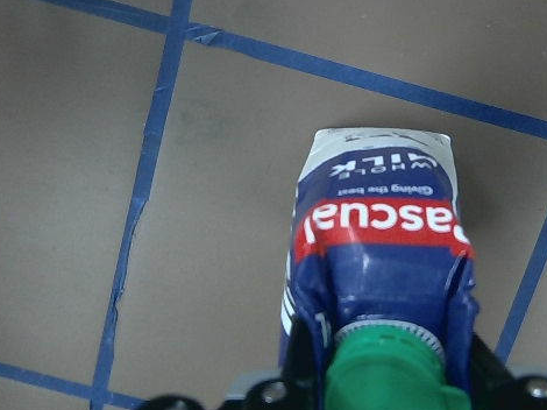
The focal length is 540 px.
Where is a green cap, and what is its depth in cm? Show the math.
Position in the image: (384, 374)
Edges: (326, 375), (444, 375)
Span in pixels = 444 − 326 = 118 px
Real span ≈ 2.9 cm
Distance from the camera = focal length × real span ÷ span in pixels = 540 × 2.9 ÷ 118 = 13.3 cm
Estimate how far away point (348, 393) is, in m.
0.125
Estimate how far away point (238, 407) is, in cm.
10.9
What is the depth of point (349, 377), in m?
0.126
